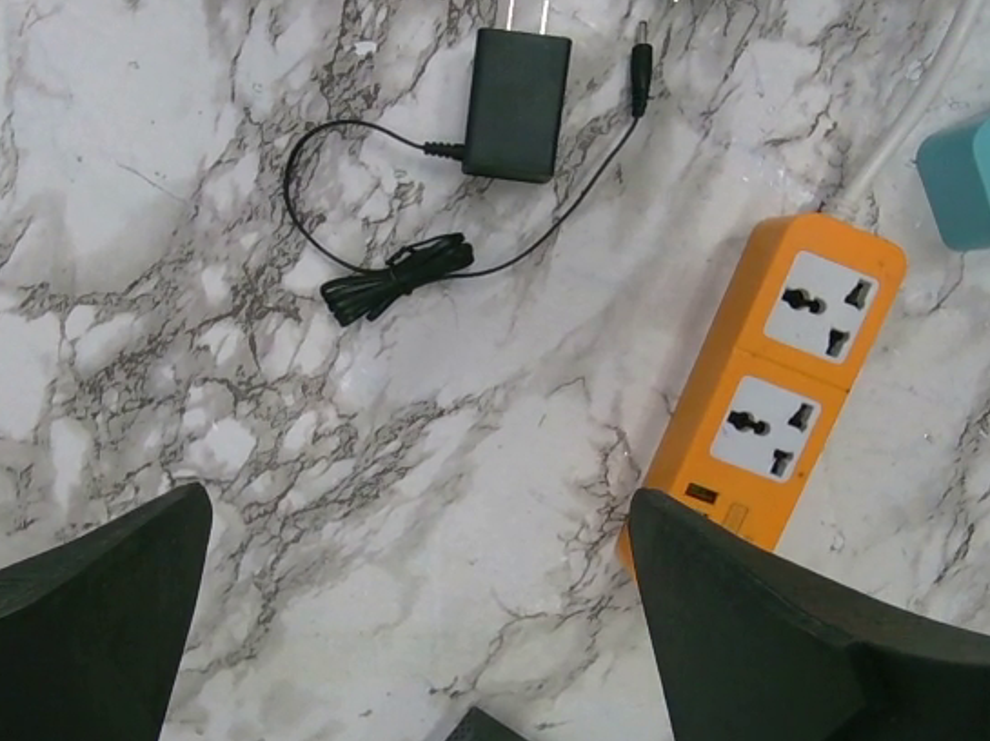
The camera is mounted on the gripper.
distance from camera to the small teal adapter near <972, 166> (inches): 10
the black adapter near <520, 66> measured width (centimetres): 3
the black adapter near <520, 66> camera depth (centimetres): 26
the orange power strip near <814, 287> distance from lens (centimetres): 26
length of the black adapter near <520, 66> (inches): 2
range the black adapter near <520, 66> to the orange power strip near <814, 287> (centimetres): 14
